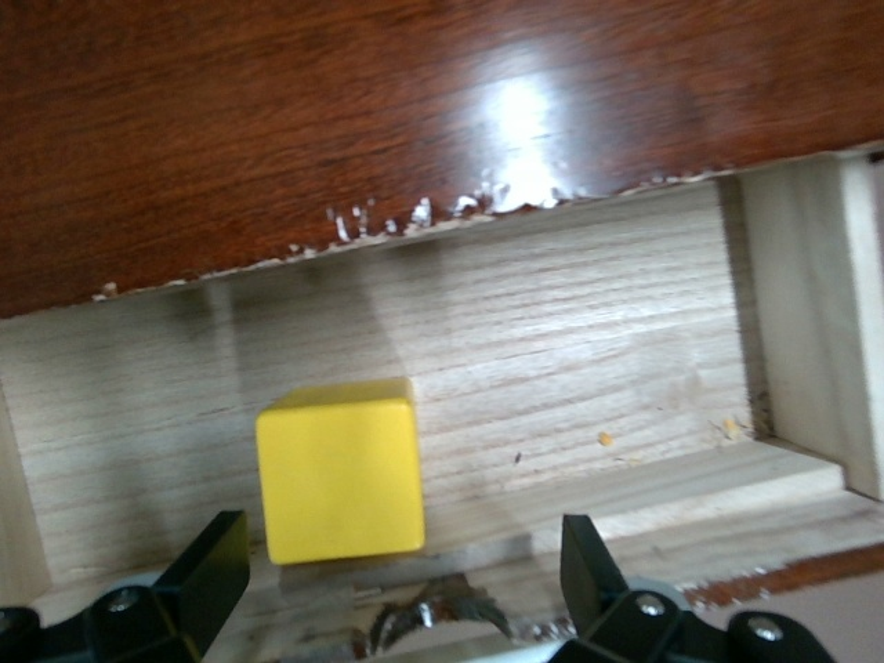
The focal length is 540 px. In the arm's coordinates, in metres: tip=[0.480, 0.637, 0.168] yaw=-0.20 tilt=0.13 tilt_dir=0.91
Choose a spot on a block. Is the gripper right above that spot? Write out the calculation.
Block: pixel (340, 470)
Going straight down, the gripper lands at: (410, 522)
Offset right in the image ≈ -0.021 m
Offset up in the image ≈ 0.017 m
Image right, in the arm's axes = (cos(yaw), sin(yaw)) = (cos(-0.20), sin(-0.20)) = (0.980, -0.199)
Image up, in the arm's axes = (-sin(yaw), cos(yaw)) = (0.199, 0.980)
Move = offset right × image right + offset up × image up = -0.021 × (0.980, -0.199) + 0.017 × (0.199, 0.980) = (-0.017, 0.021) m
Goal = tip + move = (0.480, 0.637) + (-0.017, 0.021) = (0.463, 0.658) m
Distance to move = √((-0.017)² + 0.021²) = 0.027 m
Lined up (within 0.02 m)? 0.027 ≥ 0.02, so no
